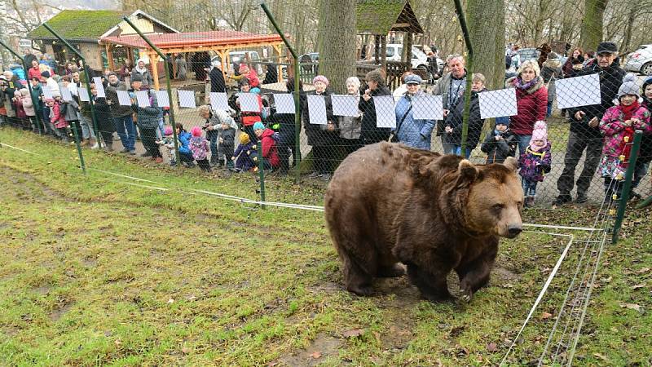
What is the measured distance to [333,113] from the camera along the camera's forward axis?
834 cm

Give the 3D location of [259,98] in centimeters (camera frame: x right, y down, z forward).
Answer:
(-132, -170, 938)

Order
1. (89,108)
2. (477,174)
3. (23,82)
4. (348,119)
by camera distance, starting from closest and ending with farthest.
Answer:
1. (477,174)
2. (348,119)
3. (89,108)
4. (23,82)

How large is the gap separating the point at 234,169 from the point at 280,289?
530cm

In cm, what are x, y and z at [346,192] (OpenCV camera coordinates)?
(21, 9, 473)

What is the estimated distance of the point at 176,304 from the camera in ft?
16.7

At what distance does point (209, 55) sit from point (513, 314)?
25.0 metres

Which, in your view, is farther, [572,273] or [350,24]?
[350,24]

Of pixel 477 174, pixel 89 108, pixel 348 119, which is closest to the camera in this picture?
pixel 477 174

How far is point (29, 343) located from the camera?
460cm

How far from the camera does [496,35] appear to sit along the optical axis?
437 inches

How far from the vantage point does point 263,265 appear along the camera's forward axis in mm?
5969

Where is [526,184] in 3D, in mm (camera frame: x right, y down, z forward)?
(3072, 19, 7195)

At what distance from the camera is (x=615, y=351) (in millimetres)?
3658

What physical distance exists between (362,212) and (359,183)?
295 mm

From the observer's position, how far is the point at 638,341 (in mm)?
3744

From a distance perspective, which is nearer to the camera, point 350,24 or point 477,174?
point 477,174

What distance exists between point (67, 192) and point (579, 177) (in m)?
9.50

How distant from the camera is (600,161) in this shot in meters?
6.76

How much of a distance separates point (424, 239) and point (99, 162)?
980 cm

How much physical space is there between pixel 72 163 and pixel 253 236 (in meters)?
6.89

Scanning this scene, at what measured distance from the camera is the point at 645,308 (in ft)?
13.6

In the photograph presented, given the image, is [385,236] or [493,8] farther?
[493,8]
